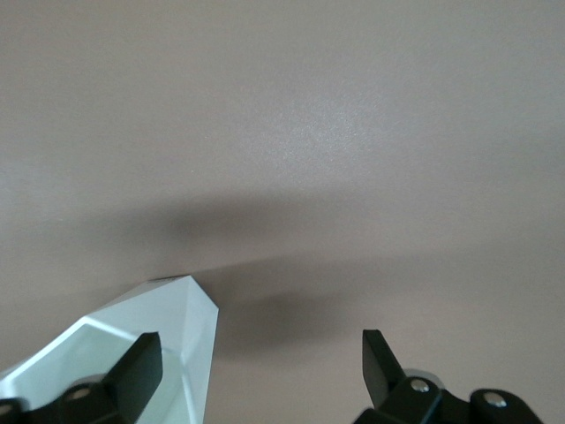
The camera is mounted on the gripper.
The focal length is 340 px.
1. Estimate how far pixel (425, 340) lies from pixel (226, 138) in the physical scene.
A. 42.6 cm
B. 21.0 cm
B.
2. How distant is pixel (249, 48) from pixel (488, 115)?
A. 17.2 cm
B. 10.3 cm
A.
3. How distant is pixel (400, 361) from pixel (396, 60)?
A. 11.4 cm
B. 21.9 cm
B.
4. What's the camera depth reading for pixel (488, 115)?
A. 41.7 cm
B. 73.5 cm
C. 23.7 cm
C.
